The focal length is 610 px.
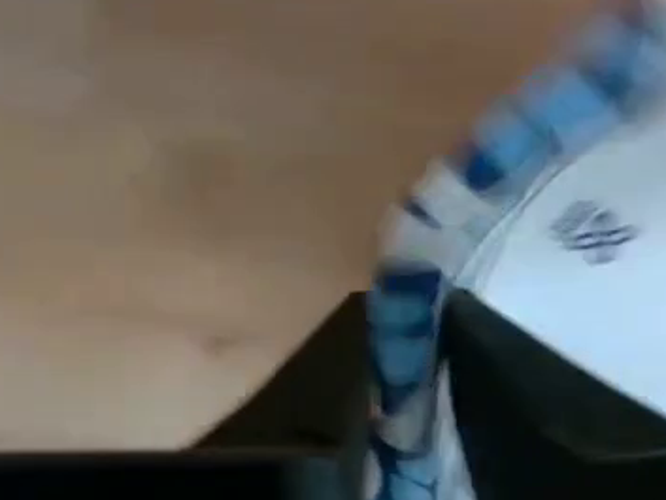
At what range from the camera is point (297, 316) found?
0.476 ft

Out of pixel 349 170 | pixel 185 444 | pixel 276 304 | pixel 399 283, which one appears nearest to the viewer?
pixel 399 283

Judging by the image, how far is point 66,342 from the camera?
148 mm

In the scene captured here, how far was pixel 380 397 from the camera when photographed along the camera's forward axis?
9.9 cm

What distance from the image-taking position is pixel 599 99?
0.321 feet

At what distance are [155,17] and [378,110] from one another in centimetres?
4.1

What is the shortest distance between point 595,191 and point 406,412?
0.053 metres

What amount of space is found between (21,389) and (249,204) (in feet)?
0.272

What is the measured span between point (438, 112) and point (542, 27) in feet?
0.076

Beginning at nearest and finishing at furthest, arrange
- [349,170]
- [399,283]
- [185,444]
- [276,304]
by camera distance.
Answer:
[399,283], [349,170], [276,304], [185,444]

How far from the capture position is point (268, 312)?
0.144m

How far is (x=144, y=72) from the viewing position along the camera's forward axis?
10.6cm

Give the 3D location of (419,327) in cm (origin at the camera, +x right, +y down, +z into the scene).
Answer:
(1.4, 1.2, 9.6)

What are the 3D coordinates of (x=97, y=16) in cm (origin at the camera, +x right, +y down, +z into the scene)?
(-3.8, -3.8, 9.9)

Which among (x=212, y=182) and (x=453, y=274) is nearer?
(x=453, y=274)

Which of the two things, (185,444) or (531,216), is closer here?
(531,216)

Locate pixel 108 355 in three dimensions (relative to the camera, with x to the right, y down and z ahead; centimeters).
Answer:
(-5.4, 2.5, 15.2)

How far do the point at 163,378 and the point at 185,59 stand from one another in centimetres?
8.6

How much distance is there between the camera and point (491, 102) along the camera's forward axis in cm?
11.1

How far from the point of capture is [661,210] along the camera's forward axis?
0.115 metres

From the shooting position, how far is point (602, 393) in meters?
0.067

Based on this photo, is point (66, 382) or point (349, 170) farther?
point (66, 382)

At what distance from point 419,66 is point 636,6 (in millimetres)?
37
